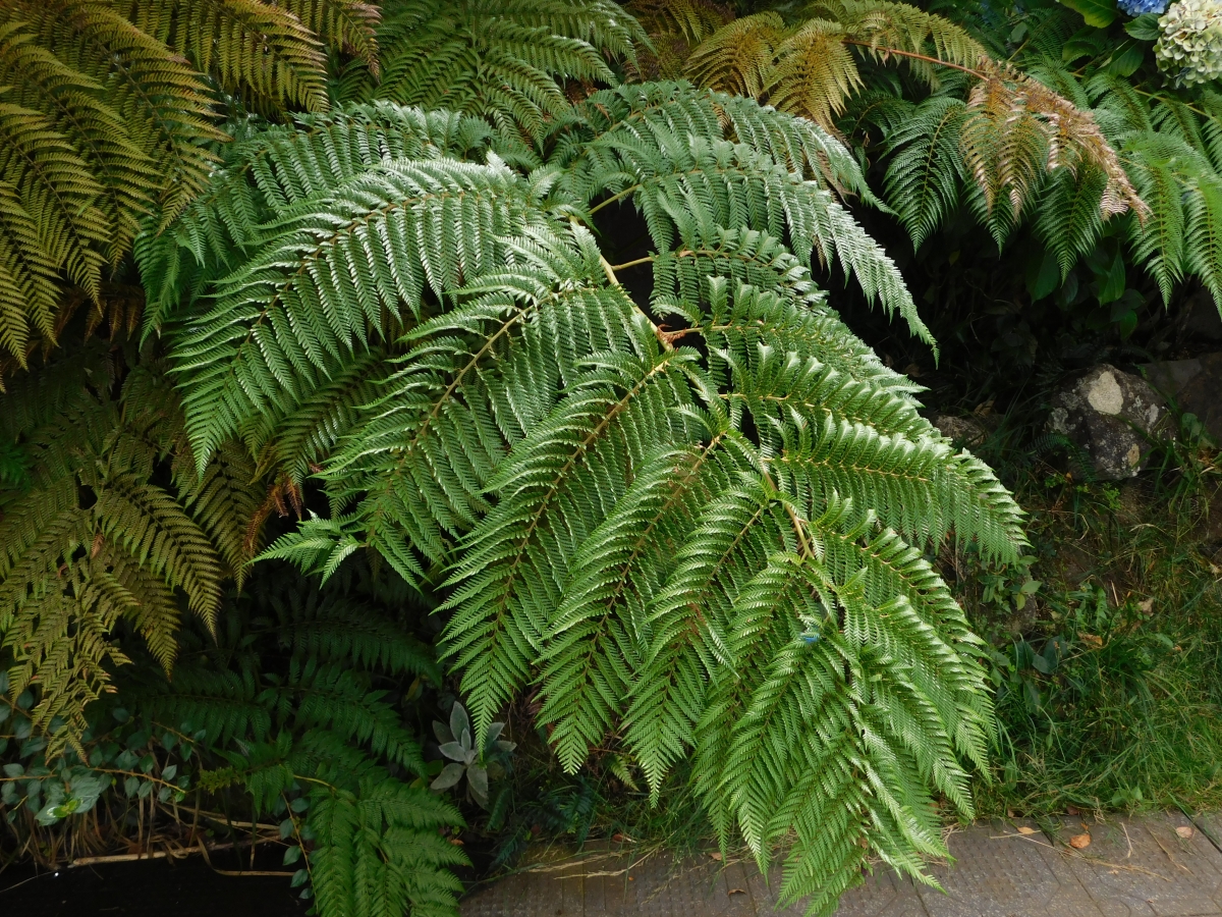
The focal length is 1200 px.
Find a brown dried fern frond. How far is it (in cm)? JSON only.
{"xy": [1034, 142], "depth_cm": 259.0}
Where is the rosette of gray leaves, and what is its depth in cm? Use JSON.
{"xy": [468, 754], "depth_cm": 272.1}
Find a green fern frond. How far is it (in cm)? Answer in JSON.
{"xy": [927, 166], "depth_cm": 268.9}
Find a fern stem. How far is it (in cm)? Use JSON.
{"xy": [914, 56], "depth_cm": 275.6}
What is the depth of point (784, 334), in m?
2.068
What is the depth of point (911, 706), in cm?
170.4
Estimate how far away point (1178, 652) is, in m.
3.187
